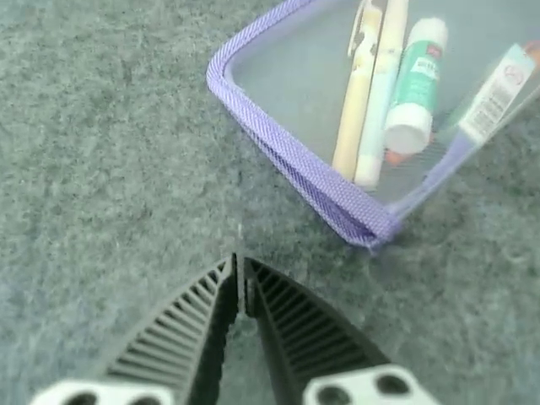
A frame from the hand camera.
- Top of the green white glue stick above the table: 3.1 cm
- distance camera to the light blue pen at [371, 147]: 17.7 cm
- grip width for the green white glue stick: 1.8 cm
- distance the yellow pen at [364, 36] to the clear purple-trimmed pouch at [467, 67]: 6.3 cm
